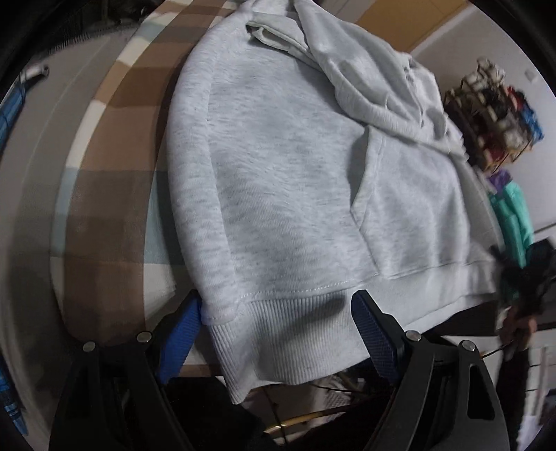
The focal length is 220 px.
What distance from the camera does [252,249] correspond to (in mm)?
124

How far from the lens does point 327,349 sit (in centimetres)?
11.9

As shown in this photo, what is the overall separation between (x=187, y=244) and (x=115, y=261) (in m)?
0.056

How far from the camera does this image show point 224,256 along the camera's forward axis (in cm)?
11.0

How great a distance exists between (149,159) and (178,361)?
0.127 metres

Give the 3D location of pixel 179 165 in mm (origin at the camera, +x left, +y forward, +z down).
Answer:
(56, 110, -35)

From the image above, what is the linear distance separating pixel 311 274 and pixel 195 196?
0.081 meters

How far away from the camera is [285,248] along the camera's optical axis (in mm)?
126

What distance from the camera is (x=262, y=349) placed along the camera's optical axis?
116mm

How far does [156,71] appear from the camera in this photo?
137mm

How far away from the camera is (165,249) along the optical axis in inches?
4.67

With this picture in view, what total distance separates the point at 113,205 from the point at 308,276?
134 millimetres

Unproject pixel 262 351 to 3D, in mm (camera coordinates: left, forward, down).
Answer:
(9, 116, 78)

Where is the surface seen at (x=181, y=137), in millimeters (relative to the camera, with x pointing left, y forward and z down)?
(59, 114, -54)

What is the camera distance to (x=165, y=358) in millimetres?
62

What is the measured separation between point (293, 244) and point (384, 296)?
9.6cm

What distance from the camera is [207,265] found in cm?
10.3

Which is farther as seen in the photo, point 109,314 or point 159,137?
point 159,137

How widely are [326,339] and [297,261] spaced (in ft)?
0.181
